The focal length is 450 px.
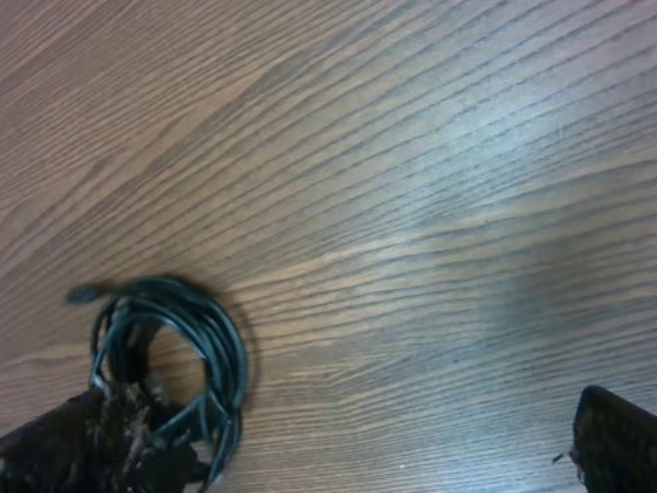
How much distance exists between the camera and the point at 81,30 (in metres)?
0.330

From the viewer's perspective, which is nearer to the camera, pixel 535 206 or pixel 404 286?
pixel 535 206

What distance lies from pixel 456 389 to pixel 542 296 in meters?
0.074

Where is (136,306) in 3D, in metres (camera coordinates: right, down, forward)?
(-0.136, 0.042, 0.326)

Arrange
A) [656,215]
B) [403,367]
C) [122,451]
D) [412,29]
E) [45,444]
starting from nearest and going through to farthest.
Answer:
1. [45,444]
2. [122,451]
3. [656,215]
4. [412,29]
5. [403,367]

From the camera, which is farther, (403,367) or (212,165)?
(212,165)

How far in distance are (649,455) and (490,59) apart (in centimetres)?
20.6

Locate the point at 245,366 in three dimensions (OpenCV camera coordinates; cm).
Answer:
(-5.6, 8.2, 30.9)

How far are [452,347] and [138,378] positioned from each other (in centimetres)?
24.4

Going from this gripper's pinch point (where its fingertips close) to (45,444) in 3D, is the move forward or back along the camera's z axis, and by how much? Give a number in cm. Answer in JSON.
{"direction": "back", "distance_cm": 2.4}

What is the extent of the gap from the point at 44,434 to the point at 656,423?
0.099 m

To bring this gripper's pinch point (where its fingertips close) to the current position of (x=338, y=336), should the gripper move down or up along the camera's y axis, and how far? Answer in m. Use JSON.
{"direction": "down", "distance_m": 0.022}

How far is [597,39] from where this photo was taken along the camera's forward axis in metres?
0.203

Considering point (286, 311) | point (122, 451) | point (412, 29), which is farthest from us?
point (286, 311)

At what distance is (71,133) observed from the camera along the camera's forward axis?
1.139 ft

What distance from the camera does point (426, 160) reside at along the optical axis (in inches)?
9.62

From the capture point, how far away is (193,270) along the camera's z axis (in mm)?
319

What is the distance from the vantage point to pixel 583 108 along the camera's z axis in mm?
210

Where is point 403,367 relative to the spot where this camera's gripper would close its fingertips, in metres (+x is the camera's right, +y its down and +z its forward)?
(0.038, 0.039, 0.172)

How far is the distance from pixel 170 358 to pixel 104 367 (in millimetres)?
60

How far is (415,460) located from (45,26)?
0.403 meters

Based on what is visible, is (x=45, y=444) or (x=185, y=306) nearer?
(x=45, y=444)

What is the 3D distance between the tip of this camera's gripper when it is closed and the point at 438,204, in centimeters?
17.0

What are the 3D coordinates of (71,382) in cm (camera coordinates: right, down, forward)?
(-21.4, 11.4, 38.6)

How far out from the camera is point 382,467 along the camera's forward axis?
282mm

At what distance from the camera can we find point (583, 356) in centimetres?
22.5

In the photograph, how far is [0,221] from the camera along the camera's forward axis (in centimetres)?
39.4
